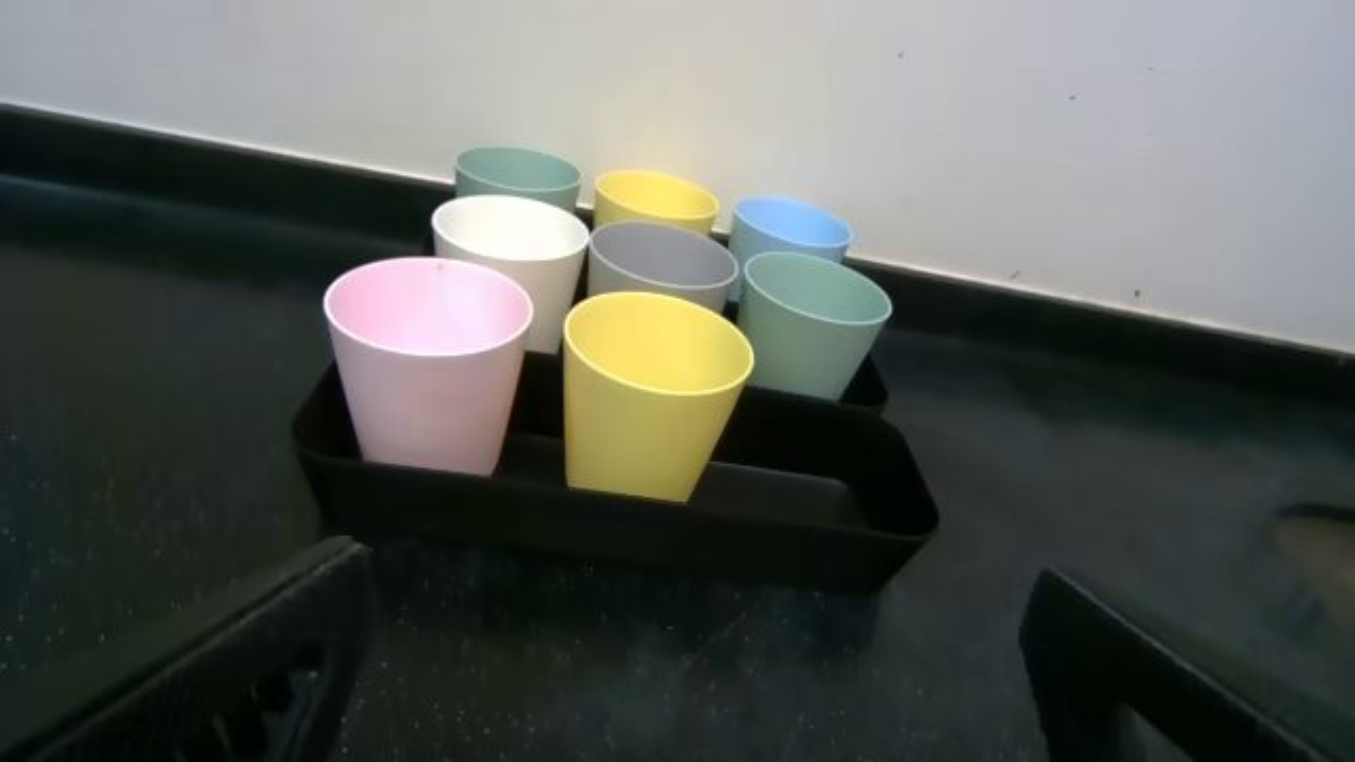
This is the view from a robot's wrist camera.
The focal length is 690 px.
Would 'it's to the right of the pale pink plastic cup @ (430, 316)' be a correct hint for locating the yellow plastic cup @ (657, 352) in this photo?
yes
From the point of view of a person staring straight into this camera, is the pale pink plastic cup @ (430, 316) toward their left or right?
right
